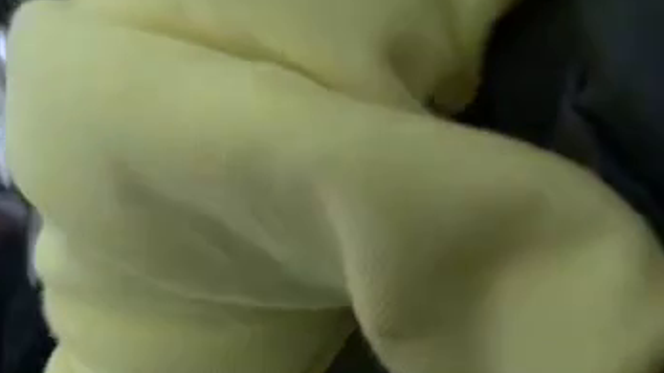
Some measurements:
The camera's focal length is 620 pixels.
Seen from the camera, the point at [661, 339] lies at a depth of 59 millimetres.
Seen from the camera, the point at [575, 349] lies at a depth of 61 millimetres.
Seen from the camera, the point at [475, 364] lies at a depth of 68 millimetres.
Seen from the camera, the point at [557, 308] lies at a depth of 63 millimetres.
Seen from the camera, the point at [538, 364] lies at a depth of 63 millimetres.
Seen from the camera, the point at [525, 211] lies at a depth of 65 millimetres.
